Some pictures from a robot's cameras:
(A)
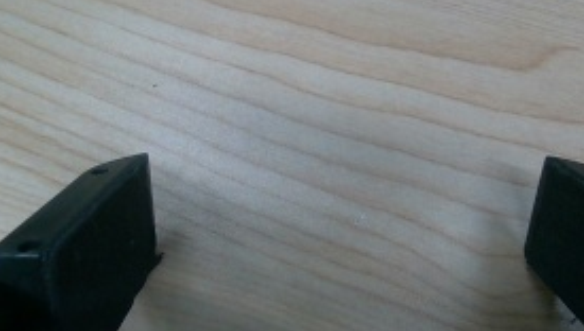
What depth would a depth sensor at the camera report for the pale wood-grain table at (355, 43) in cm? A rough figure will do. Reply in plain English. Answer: 13 centimeters.
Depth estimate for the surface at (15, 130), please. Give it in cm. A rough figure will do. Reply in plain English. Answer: The depth is 12 centimeters.
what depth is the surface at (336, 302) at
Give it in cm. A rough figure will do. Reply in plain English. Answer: 10 centimeters from the camera.
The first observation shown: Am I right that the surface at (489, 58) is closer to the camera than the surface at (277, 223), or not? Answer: No.
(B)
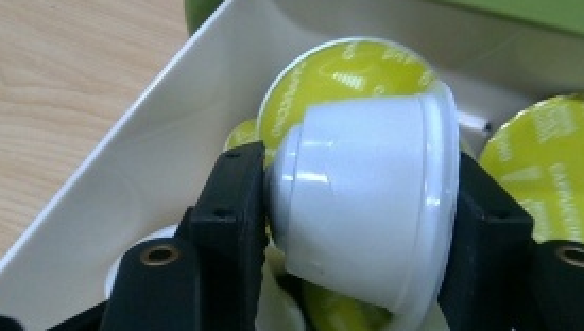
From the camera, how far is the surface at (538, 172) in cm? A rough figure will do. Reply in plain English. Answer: 11 centimeters or so.
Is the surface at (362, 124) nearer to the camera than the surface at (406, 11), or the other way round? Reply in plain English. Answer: the surface at (362, 124)
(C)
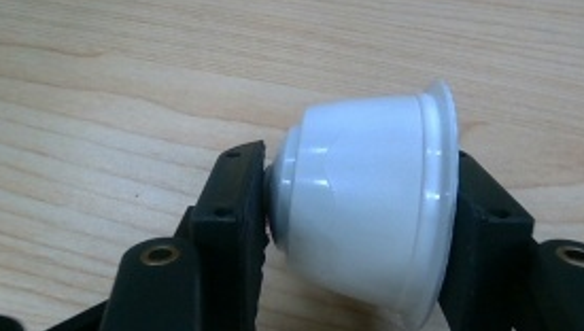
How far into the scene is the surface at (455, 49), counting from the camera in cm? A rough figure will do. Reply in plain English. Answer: 17 centimeters, roughly.
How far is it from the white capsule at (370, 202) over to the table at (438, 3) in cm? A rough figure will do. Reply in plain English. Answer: I'd say 14 centimeters.
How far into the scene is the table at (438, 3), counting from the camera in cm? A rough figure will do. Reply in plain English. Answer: Somewhere near 19 centimeters.
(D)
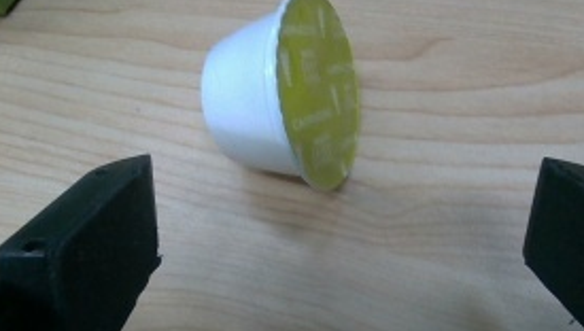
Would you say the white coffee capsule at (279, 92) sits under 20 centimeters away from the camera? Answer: Yes.
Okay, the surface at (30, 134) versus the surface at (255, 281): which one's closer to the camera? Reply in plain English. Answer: The surface at (255, 281) is closest.
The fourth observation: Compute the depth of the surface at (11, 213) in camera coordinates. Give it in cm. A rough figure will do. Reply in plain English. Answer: The surface at (11, 213) sits about 15 centimeters away.
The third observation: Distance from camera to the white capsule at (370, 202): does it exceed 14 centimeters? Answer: No.
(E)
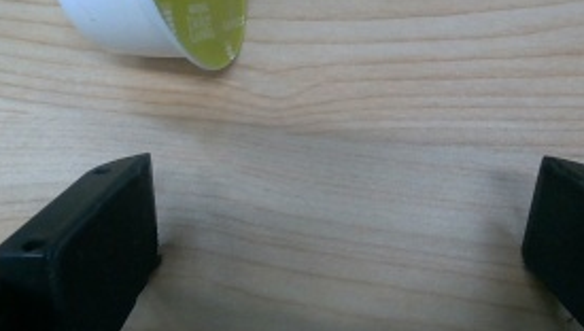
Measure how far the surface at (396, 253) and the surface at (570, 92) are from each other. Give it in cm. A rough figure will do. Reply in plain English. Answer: Estimated: 7 centimeters.
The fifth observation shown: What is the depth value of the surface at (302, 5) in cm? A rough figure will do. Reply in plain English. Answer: About 14 centimeters.
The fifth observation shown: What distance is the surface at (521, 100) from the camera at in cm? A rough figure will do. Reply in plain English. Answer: Approximately 12 centimeters.
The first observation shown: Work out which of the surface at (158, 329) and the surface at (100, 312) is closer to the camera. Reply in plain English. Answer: The surface at (100, 312) is closest.
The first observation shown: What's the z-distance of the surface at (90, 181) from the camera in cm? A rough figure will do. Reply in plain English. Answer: About 8 centimeters from the camera.
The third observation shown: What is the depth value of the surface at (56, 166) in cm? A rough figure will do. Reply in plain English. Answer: The depth is 14 centimeters.
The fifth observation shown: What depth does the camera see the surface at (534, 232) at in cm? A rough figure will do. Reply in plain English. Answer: 9 centimeters from the camera.
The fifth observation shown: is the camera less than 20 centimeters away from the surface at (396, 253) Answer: Yes.
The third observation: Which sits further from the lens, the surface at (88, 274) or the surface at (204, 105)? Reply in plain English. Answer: Farther: the surface at (204, 105)
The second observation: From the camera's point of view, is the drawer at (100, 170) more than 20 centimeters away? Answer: No.
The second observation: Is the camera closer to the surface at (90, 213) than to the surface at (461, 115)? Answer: Yes.
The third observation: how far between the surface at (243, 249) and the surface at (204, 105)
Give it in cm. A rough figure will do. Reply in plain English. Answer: I'd say 9 centimeters.
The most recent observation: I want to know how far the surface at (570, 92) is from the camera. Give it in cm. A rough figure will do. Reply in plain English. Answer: Maybe 12 centimeters.
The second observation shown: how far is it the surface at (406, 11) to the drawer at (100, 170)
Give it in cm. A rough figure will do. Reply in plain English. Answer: The distance is about 8 centimeters.
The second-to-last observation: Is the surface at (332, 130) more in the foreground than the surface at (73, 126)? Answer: Yes.
